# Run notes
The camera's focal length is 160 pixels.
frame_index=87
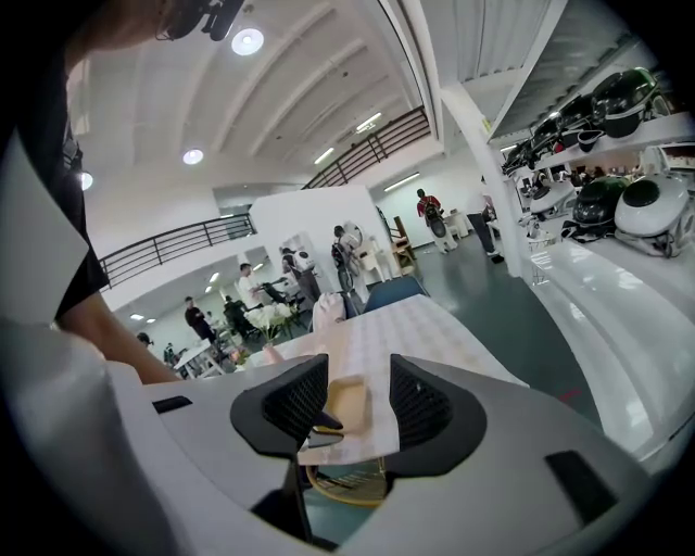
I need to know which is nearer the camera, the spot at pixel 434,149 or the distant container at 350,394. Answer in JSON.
{"value": "distant container at 350,394"}
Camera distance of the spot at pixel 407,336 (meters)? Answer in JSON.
{"value_m": 0.54}
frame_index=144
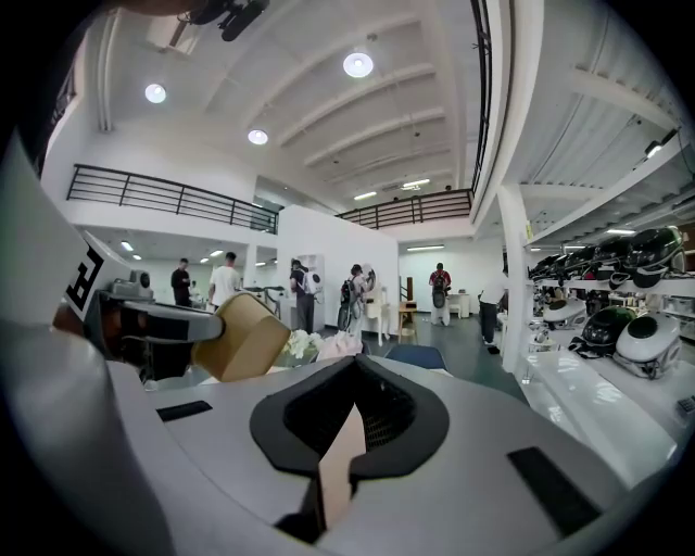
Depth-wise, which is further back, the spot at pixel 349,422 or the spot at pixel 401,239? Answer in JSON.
{"value": "spot at pixel 401,239"}
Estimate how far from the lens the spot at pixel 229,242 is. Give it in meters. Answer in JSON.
{"value_m": 4.12}
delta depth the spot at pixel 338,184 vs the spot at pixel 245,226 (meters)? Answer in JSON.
{"value_m": 2.93}
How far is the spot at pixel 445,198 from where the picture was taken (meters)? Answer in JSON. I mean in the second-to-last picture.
{"value_m": 4.30}
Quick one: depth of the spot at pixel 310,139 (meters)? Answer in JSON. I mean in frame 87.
{"value_m": 5.65}
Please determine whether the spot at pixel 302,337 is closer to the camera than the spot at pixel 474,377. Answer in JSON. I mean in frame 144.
{"value": true}
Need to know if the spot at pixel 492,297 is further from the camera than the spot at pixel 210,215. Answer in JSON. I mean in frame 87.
{"value": false}
